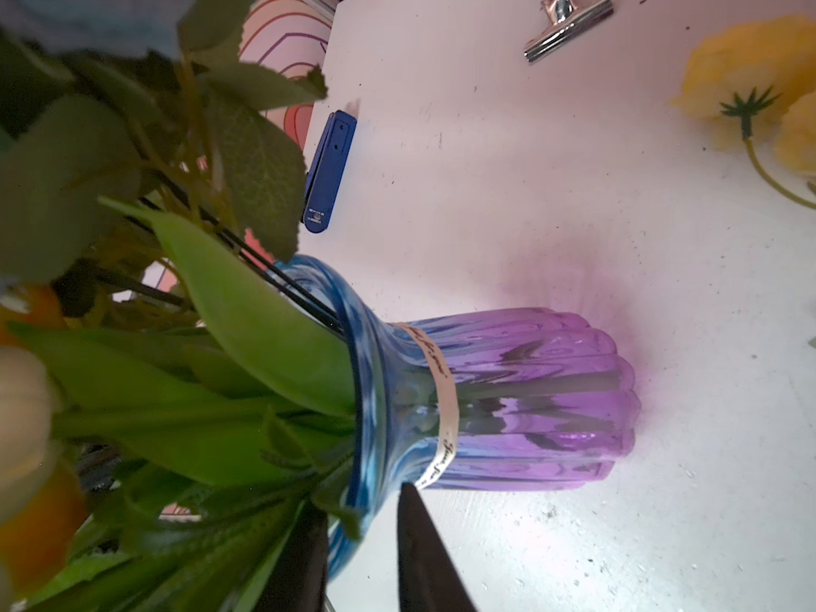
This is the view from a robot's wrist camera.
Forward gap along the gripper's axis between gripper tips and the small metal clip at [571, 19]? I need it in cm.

28.6 centimeters

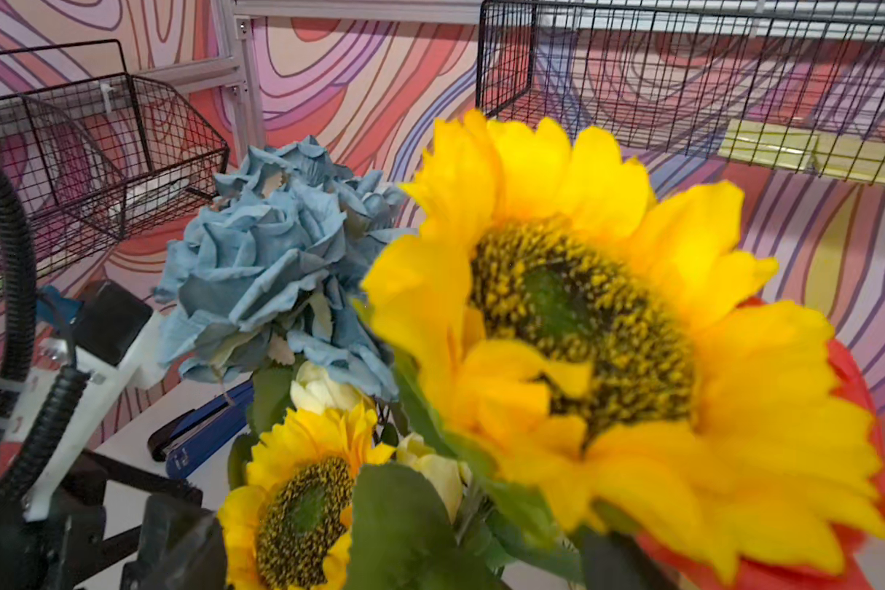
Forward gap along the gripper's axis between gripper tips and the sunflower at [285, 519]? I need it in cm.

7.5 centimeters

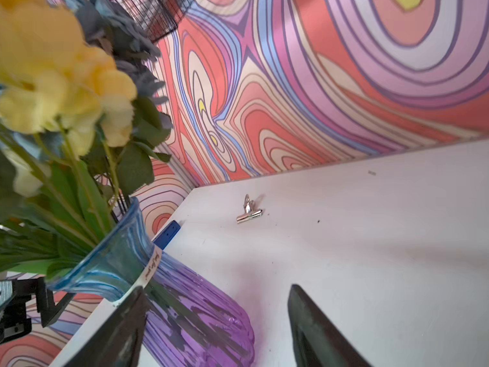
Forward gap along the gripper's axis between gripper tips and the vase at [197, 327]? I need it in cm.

6.4 centimeters

